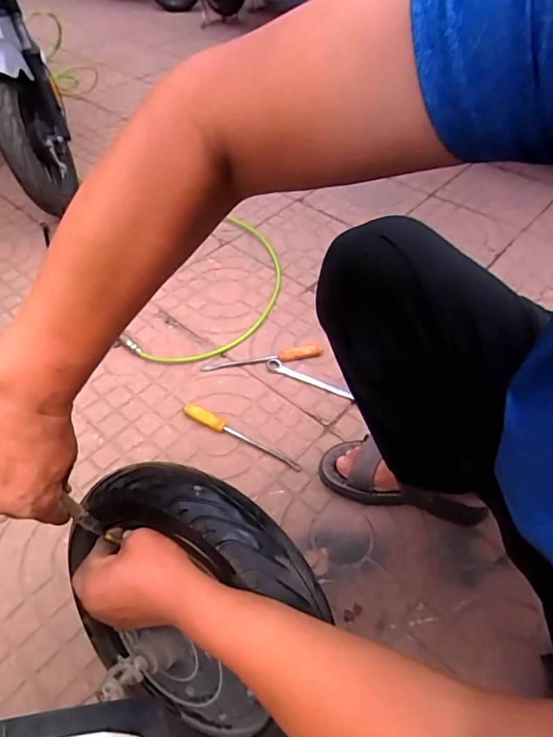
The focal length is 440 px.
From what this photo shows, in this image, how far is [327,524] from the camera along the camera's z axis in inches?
28.38

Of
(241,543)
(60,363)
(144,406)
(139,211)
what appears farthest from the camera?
(144,406)

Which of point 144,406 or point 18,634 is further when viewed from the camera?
point 144,406

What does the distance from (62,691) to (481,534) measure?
26.00 inches

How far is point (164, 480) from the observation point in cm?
43.2

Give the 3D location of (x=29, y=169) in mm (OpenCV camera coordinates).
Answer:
(-606, -486, 1120)

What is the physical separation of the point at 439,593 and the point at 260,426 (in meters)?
0.419

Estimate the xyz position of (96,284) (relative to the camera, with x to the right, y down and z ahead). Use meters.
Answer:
(-0.124, -0.057, 0.310)

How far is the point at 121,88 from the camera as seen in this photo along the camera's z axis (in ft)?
7.249

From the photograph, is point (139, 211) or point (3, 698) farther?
point (3, 698)

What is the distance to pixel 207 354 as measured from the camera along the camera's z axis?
97.7cm

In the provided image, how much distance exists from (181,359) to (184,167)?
0.711 meters

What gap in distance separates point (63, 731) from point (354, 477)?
0.577m

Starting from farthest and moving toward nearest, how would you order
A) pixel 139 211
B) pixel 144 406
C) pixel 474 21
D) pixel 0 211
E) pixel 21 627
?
1. pixel 0 211
2. pixel 144 406
3. pixel 21 627
4. pixel 139 211
5. pixel 474 21

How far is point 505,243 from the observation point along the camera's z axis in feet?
4.087

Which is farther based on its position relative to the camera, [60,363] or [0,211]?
[0,211]

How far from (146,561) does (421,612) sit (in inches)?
17.74

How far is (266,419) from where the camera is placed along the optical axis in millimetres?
870

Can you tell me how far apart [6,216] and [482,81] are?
5.123 ft

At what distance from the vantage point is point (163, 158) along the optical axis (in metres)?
0.279

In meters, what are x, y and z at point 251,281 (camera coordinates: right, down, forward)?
(-0.067, -0.227, 1.174)

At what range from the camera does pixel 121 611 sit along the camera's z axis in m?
0.376

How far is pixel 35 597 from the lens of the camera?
0.666 meters
